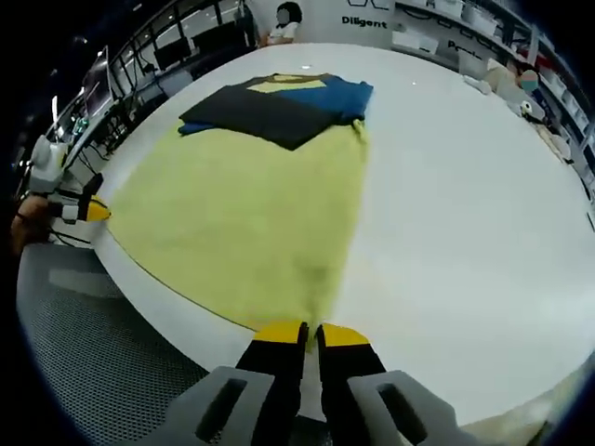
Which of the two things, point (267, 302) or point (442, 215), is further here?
point (442, 215)

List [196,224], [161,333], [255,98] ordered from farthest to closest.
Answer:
[255,98] > [196,224] > [161,333]

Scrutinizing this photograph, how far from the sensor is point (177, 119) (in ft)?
0.978

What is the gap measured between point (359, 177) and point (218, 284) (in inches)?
5.91

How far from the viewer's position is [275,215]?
15.8 centimetres

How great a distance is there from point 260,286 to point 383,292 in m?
0.085

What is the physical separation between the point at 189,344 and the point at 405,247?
7.23 inches

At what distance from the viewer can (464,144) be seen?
0.645 feet

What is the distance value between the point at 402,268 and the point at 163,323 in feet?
0.652

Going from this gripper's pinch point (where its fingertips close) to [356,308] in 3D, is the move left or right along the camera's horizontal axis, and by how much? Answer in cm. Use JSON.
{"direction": "right", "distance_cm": 2.1}

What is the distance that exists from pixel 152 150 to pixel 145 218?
17.4 cm

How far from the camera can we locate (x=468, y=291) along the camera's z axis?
0.114m

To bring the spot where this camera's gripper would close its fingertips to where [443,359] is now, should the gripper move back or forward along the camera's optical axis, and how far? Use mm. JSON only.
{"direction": "back", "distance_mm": 34}

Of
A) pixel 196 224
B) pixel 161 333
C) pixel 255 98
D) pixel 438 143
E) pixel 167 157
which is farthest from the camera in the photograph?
pixel 255 98

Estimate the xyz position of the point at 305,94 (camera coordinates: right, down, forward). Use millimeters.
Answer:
(-4, -223, 259)

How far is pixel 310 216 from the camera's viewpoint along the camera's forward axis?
0.155 m

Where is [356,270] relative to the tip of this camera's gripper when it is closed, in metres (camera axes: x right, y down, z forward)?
(0.022, -0.029, 0.005)

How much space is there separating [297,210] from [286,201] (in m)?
0.014

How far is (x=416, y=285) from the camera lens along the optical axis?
123 millimetres

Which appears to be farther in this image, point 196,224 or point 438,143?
point 438,143

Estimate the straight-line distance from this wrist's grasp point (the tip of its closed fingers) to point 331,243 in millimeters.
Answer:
50

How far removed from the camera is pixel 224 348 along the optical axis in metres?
0.112

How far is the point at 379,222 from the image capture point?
0.148 metres

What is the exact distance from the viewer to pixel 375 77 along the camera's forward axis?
31.4cm

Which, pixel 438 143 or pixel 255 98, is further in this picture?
pixel 255 98

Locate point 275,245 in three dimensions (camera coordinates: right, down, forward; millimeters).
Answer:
(-24, 10, 146)

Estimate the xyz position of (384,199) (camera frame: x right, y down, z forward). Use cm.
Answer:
(6.6, -2.9, 15.8)
